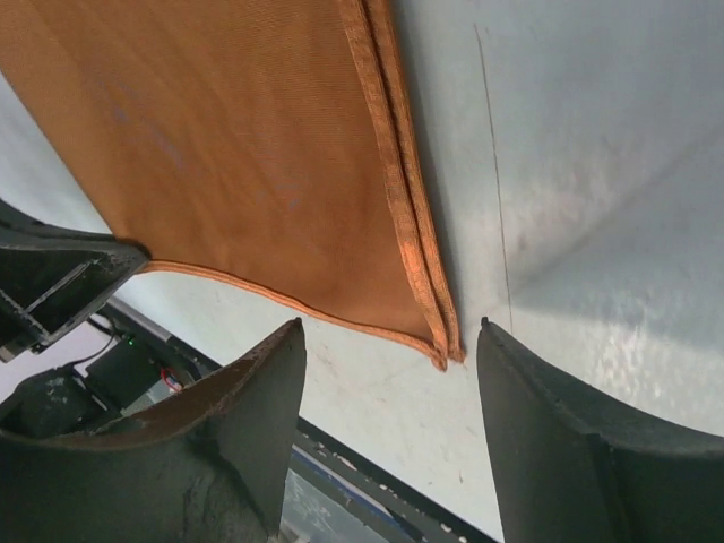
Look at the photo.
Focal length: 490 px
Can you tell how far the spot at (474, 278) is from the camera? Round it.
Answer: Maybe 15 cm.
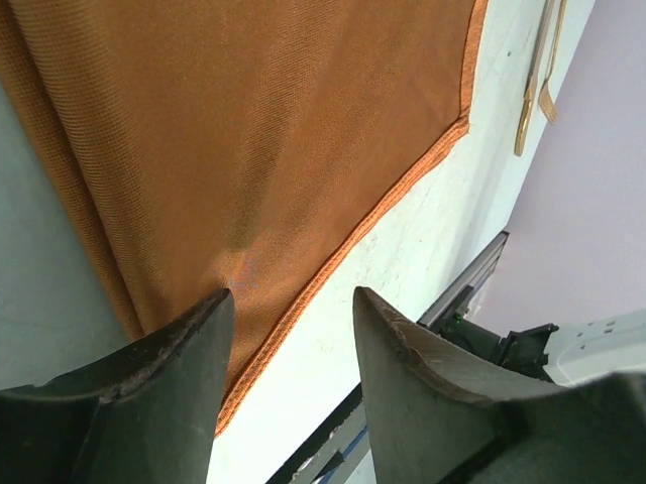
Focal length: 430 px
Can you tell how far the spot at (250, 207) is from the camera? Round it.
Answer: Maybe 14 cm.
